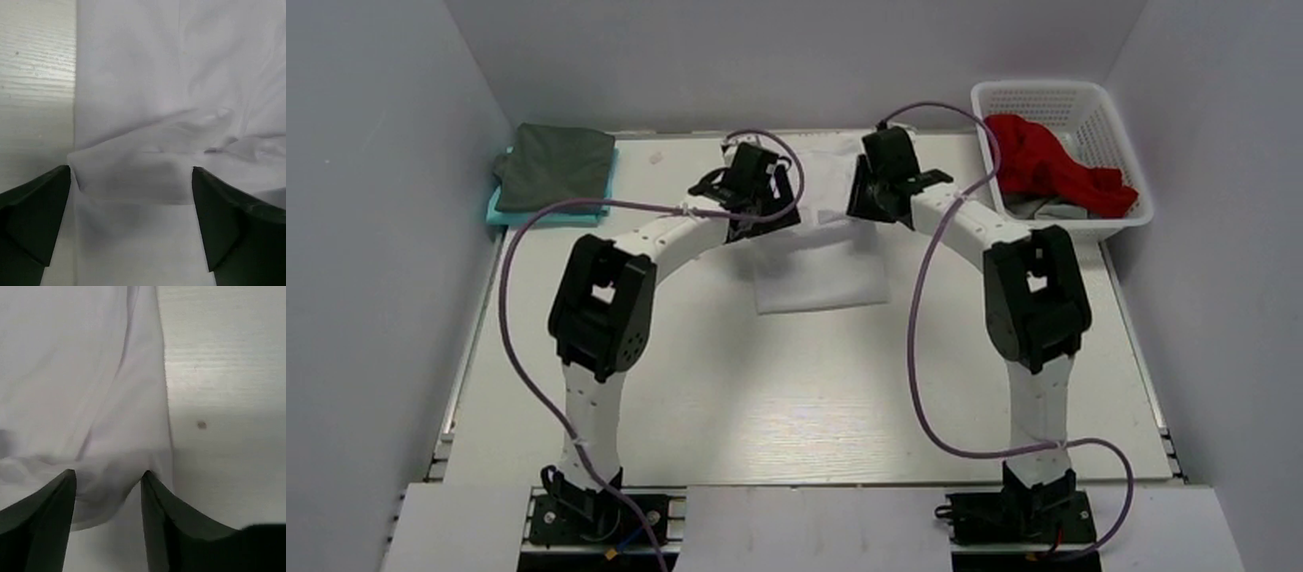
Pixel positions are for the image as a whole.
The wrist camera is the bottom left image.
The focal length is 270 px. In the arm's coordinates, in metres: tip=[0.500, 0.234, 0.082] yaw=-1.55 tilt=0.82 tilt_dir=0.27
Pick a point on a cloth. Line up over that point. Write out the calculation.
Cloth: at (109, 480)
Spot straight below the gripper: (128, 462)
Gap right in the image ~ -0.013 m
Gap up in the image ~ -0.014 m
Image right, in the arm's axes = (cos(yaw), sin(yaw)) = (cos(-1.55), sin(-1.55)) = (0.021, -1.000)
Image up, in the arm's axes = (-sin(yaw), cos(yaw)) = (1.000, 0.021)
Move = gap right * image right + gap up * image up = -0.013 * (0.021, -1.000) + (-0.014) * (1.000, 0.021) = (-0.014, 0.013) m
New position = tip + move = (0.500, 0.234) + (-0.014, 0.013) = (0.486, 0.247) m
Length of the move = sqrt((-0.014)**2 + 0.013**2) = 0.019 m
Lined up before moving (within 0.02 m)? 0.019 < 0.02, so yes
